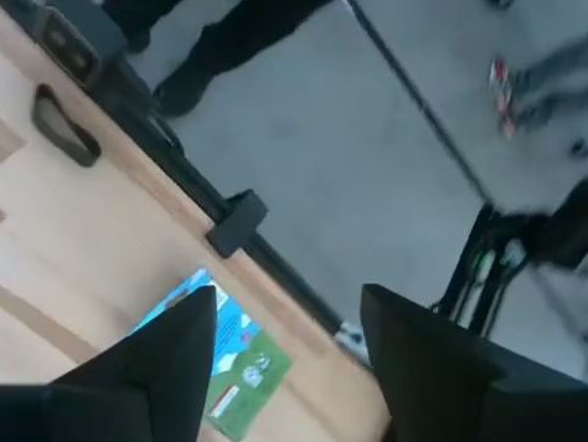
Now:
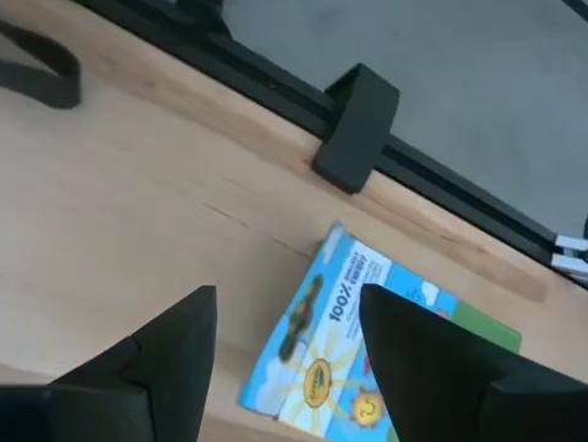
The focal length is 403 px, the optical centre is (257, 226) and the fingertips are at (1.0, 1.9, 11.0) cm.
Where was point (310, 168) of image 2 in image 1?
[205, 237]
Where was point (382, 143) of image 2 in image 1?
[249, 234]
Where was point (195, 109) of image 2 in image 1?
[150, 186]
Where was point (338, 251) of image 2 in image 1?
[200, 281]
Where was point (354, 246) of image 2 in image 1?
[210, 282]
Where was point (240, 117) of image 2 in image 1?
[173, 197]
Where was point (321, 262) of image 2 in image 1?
[189, 283]
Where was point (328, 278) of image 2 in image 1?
[189, 292]
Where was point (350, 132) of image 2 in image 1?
[232, 223]
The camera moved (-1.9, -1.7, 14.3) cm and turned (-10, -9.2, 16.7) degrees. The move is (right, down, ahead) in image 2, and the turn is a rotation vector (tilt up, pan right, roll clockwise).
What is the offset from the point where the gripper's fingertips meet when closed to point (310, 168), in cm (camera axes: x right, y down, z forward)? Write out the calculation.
Same point in image 1: (205, 237)
Lens distortion: small
With the camera's turn undone = (205, 237) rotated by (10, 9.2, -16.7) degrees = (264, 172)
Shift in x = 264 − 310 = -46 px
Pixels from centre = 264 − 257 = 7 px
Depth = (focal length × move right − pixels from centre × move ahead) / shift = (403 × (-1.9) − 7 × 14.3) / (-46) = (-765.7 − 100.1) / (-46) = -865.8 / (-46) = 18.8 cm
Right of the camera = (x − centre x) × depth / focal length = (310 − 257) × 18.8 / 403 = 2.5 cm
Down from the camera = (y − centre y) × depth / focal length = (168 − 226) × 18.8 / 403 = -2.7 cm
Offset = (right, down, depth) − fingertips = (2.5, -2.7, 18.8) − (1.0, 1.9, 11.0) = (1.5, -4.6, 7.8) cm
Between the fingers? no
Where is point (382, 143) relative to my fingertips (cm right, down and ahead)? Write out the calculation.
Same point in image 1: (249, 234)
Lens distortion: small
With the camera's turn undone = (249, 234) rotated by (10, 9.2, -16.7) degrees = (306, 156)
Shift in x = 306 − 382 = -76 px
Pixels from centre = 306 − 257 = 49 px
Depth = (focal length × move right − pixels from centre × move ahead) / shift = (403 × (-1.9) − 49 × 14.3) / (-76) = (-765.7 − 700.7) / (-76) = -1466.4 / (-76) = 19.3 cm
Right of the camera = (x − centre x) × depth / focal length = (382 − 257) × 19.3 / 403 = 6.0 cm
Down from the camera = (y − centre y) × depth / focal length = (143 − 226) × 19.3 / 403 = -4.0 cm
Offset = (right, down, depth) − fingertips = (6.0, -4.0, 19.3) − (1.0, 1.9, 11.0) = (5.0, -5.9, 8.3) cm
Between the fingers? no
